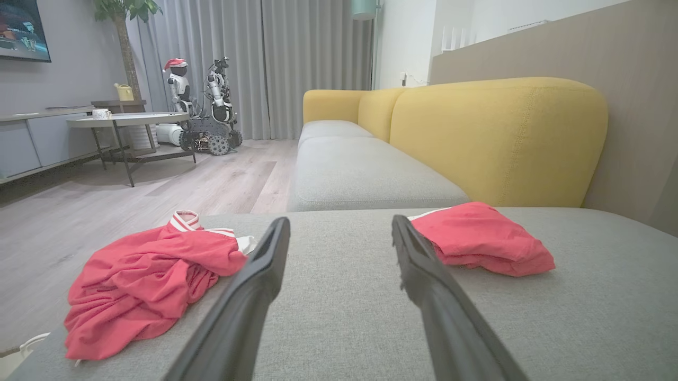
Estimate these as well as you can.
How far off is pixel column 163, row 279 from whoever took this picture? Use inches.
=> Maybe 11.2in.
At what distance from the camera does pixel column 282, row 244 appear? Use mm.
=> I'd say 91mm.
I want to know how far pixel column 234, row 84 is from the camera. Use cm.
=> Estimated at 346.4cm.
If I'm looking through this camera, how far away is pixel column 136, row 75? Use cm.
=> Roughly 278.4cm.
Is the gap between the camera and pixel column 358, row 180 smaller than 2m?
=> yep
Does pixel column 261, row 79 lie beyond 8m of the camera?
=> nope
